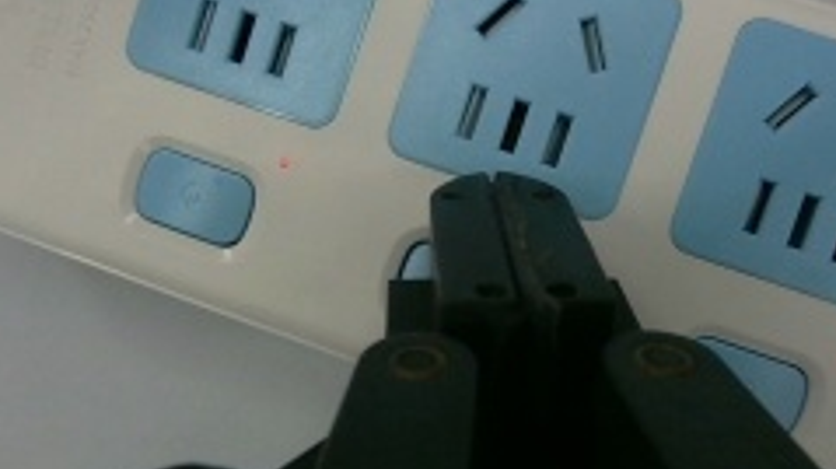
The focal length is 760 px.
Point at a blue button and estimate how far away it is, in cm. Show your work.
Position in the image: (197, 197)
Edges: (142, 180), (249, 216)
Span in pixels = sqrt((249 - 142)^2 + (216 - 180)^2) = 113 px
Real span: about 1.7 cm
Depth = focal length * real span / span in pixels = 760 * 1.7 / 113 = 11.4 cm
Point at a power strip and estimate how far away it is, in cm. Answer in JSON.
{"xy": [264, 36], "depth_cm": 11.1}
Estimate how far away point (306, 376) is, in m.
0.14
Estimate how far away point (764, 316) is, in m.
0.10
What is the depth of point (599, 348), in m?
0.07
